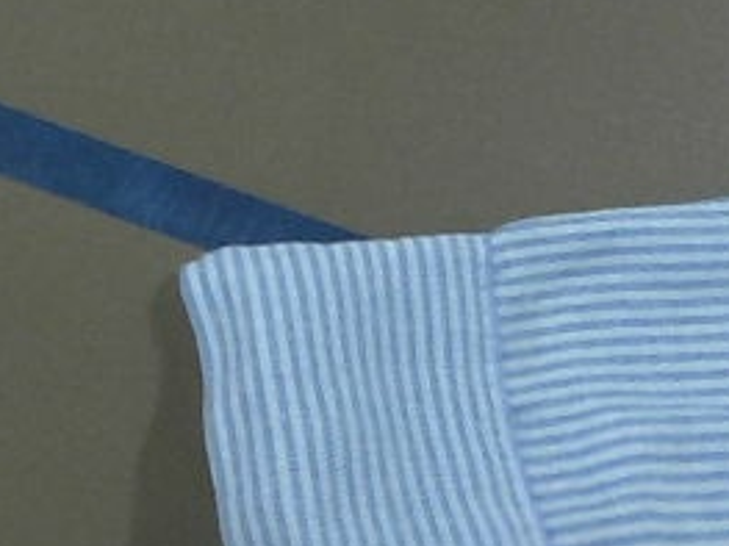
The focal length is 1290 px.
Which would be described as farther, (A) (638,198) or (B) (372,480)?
(A) (638,198)

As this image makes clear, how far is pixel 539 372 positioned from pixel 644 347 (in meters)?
0.017

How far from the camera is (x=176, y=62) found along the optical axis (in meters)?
0.186

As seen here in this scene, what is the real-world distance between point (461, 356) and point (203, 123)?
0.161 ft

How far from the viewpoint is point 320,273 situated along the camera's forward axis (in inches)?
6.98

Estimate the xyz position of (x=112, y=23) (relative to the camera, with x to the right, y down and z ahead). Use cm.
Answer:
(-3.7, -3.7, 18.5)

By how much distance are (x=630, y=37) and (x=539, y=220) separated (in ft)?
0.117

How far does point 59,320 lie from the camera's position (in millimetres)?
174

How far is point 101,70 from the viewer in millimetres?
183

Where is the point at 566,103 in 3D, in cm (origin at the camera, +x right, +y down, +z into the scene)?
(3.0, -2.6, 19.7)

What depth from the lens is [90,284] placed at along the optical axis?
0.576ft

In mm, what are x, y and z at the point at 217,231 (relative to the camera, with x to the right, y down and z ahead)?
(-21, -6, 181)

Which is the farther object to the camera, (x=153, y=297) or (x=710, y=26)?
(x=710, y=26)

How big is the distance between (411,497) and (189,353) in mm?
35

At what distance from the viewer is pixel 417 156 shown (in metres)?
0.190

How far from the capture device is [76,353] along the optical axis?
0.173 metres

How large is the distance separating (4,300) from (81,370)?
0.014 m

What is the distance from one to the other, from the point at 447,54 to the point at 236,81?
0.033 m

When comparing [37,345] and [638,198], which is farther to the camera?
[638,198]

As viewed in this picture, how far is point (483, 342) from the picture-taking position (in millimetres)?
181

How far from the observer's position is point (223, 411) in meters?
0.167
